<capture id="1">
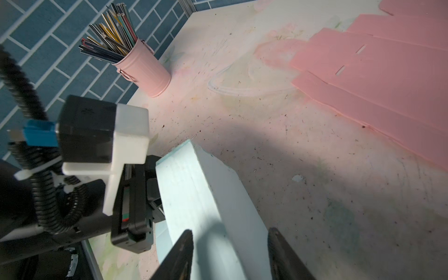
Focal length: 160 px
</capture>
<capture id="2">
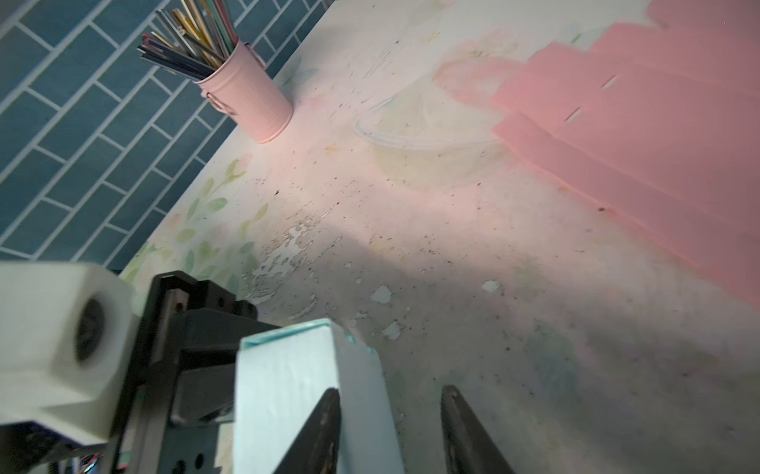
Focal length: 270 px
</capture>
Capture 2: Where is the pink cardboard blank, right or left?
Right

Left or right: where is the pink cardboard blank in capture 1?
Right

